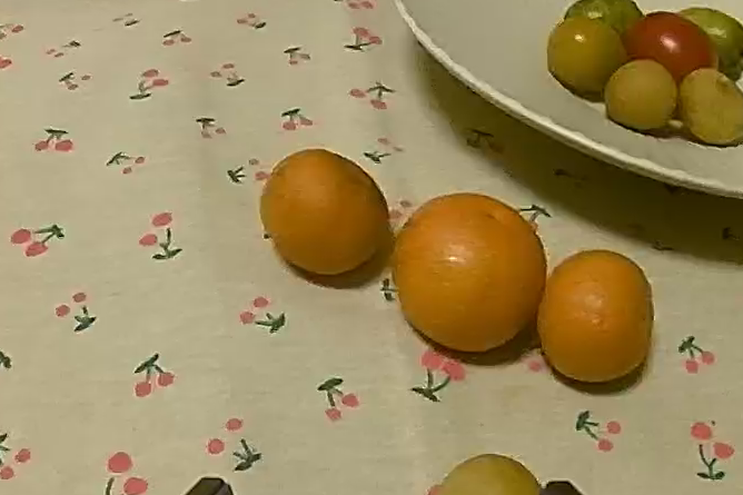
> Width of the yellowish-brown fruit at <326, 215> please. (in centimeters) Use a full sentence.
To fit around the yellowish-brown fruit at <326, 215>, the fingers should spread 3.3 centimeters.
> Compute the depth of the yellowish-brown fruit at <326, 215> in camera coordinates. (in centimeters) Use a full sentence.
Along the camera's viewing axis, the yellowish-brown fruit at <326, 215> is 22.1 centimeters out.
